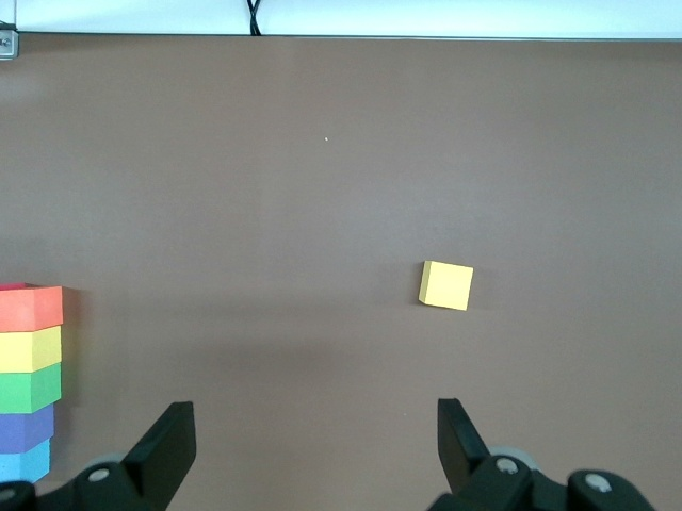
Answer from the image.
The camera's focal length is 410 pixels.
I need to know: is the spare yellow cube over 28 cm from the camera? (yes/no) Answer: Yes.
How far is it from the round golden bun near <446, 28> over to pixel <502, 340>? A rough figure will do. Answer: There isn't a round golden bun in this view.
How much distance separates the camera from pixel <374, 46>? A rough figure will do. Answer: Roughly 64 cm.
